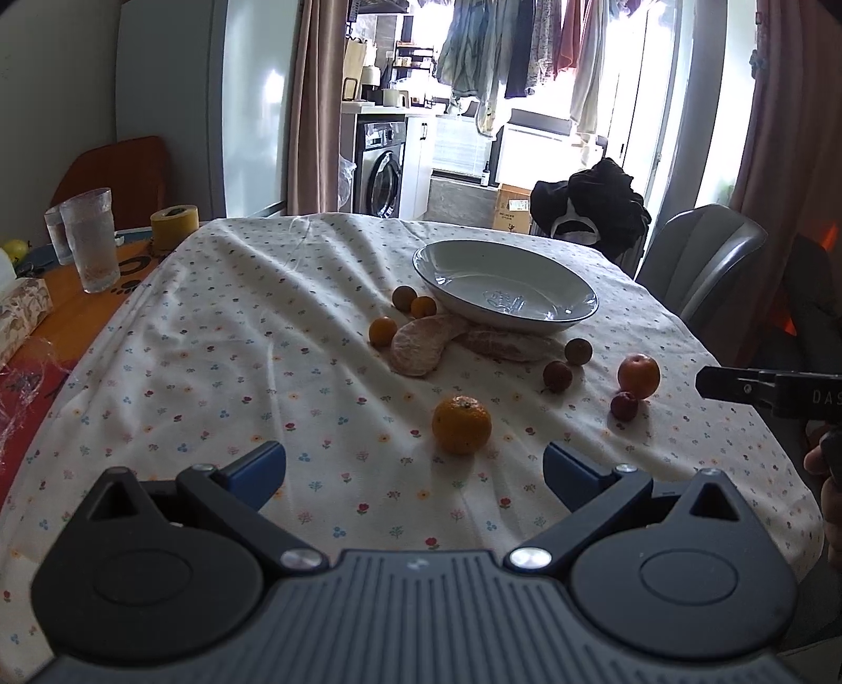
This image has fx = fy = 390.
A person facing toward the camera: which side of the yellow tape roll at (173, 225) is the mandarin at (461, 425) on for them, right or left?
left
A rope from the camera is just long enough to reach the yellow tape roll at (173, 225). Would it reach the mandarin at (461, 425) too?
yes
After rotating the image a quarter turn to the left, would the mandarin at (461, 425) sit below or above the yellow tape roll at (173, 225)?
above
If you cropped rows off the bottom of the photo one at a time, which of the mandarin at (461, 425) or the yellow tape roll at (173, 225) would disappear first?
the mandarin
